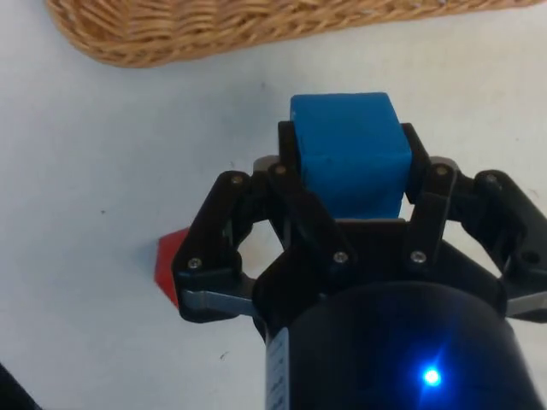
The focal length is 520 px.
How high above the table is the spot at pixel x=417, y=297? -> 25.5 cm
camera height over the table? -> 32.9 cm
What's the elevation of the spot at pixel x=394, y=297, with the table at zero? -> 25.4 cm
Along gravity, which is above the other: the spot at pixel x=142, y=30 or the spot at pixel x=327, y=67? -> the spot at pixel x=142, y=30
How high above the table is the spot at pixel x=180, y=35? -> 5.5 cm
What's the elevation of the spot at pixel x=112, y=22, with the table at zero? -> 4.9 cm
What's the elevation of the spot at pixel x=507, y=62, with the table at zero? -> 0.0 cm
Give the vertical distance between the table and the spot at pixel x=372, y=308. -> 25.6 cm
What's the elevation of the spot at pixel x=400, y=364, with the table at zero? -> 27.1 cm
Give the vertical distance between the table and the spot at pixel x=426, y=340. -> 26.6 cm
